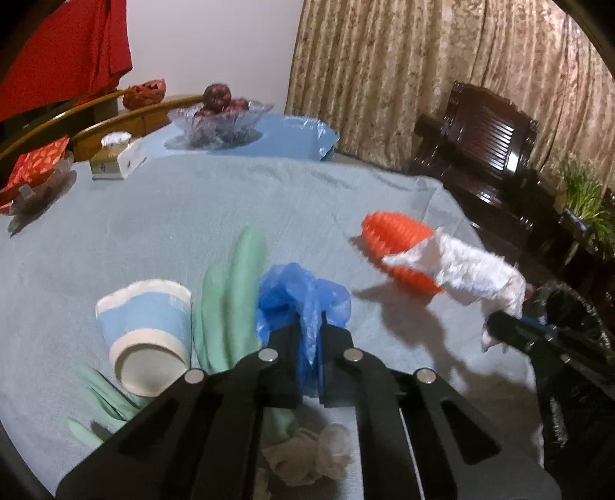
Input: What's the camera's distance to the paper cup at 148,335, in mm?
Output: 100 mm from the camera.
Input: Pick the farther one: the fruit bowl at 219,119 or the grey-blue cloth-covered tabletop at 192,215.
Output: The fruit bowl is more distant.
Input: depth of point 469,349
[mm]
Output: Depth: 168 mm.
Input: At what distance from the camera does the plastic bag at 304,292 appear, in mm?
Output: Depth: 121 mm.
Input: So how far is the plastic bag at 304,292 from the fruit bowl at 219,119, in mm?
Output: Straight line: 452 mm.
